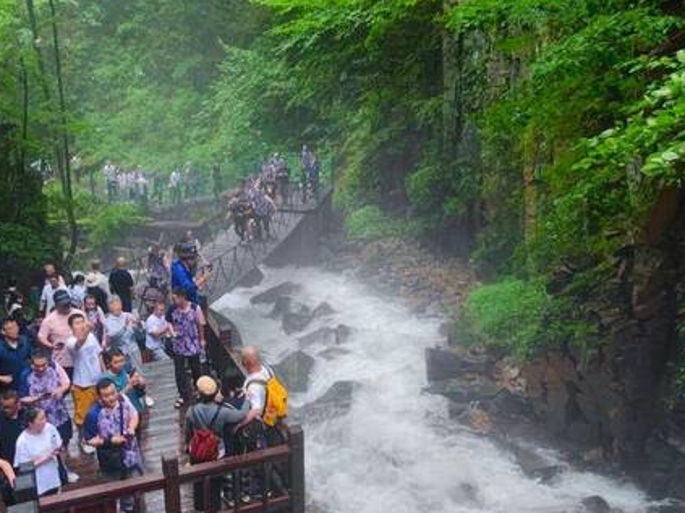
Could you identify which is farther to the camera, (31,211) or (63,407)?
(31,211)

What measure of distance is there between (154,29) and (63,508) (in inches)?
1173

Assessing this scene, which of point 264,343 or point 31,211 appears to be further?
point 264,343

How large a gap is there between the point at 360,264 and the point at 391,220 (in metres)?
2.04

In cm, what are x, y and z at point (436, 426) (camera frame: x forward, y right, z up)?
(1596, 202, -374)

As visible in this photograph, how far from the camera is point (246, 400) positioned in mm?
7924

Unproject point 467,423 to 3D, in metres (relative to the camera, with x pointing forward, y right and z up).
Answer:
(15.94, 2.67, -3.65)

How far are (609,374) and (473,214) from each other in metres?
8.68

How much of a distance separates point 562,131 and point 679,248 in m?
2.66

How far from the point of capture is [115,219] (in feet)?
90.4

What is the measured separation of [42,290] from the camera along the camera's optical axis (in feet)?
43.4

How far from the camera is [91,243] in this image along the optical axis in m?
29.2

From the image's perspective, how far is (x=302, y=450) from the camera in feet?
26.6

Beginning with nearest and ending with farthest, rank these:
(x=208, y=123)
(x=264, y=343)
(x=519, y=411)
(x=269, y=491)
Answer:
(x=269, y=491)
(x=519, y=411)
(x=264, y=343)
(x=208, y=123)

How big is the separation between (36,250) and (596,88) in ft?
40.9

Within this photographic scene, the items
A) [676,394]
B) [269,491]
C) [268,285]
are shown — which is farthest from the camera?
[268,285]

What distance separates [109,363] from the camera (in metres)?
8.54

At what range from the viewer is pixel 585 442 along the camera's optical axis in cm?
1443

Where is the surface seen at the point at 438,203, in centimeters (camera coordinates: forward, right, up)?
(2276, 293, 168)

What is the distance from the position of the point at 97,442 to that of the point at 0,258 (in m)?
9.92

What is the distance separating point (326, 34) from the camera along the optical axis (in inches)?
703

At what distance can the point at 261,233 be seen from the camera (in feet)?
83.4

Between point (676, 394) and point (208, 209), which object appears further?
point (208, 209)
